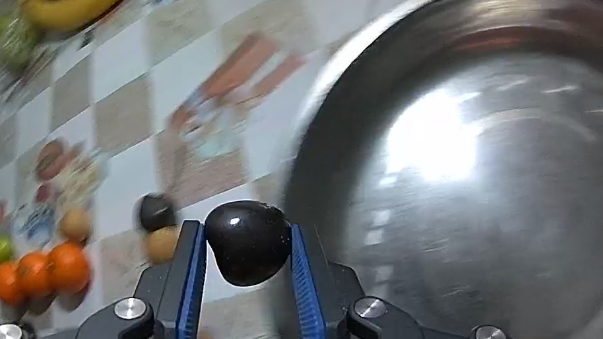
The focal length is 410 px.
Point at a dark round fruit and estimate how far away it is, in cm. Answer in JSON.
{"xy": [247, 250], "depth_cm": 11.6}
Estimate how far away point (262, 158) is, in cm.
23.5
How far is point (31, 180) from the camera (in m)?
0.357
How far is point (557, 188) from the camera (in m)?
0.145
